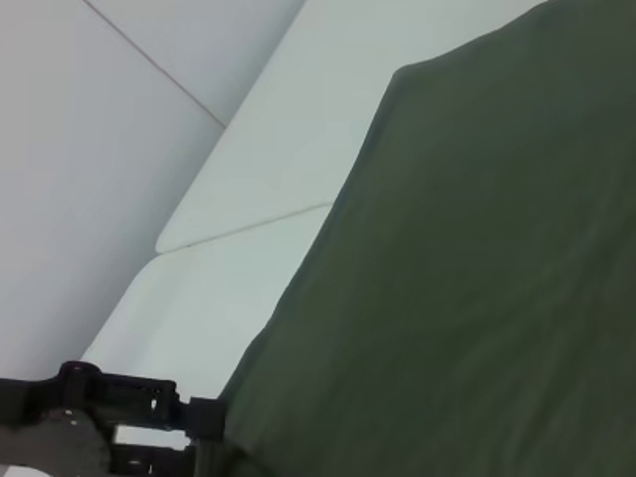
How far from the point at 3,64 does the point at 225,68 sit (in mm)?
240

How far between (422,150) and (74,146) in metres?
0.448

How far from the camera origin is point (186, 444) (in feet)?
1.989

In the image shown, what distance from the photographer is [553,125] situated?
1.727ft

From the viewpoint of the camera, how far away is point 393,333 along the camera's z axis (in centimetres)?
50.9

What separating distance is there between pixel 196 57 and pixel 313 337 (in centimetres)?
54.8

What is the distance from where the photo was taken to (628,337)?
37.7 centimetres

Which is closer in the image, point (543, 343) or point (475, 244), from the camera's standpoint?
point (543, 343)

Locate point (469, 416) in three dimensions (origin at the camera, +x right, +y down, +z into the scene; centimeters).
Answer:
(6.7, 7.9, 41.9)

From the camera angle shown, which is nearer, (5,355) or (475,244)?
(475,244)

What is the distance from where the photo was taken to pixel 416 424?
1.456ft

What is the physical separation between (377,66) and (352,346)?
34.3 cm

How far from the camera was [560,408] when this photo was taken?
0.381 metres

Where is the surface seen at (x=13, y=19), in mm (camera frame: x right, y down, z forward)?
(-293, -210, 925)

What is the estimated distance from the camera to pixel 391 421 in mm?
460

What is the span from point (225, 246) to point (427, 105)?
222mm

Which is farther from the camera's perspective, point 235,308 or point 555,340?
point 235,308

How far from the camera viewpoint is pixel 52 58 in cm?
94.3

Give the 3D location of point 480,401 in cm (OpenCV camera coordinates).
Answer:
(7.2, 7.2, 42.0)

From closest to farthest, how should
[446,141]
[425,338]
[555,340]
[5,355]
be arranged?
[555,340] < [425,338] < [446,141] < [5,355]

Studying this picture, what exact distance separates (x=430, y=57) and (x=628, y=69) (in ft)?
0.789

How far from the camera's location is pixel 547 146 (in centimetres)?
51.7

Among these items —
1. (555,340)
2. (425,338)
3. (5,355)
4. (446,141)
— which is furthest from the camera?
(5,355)
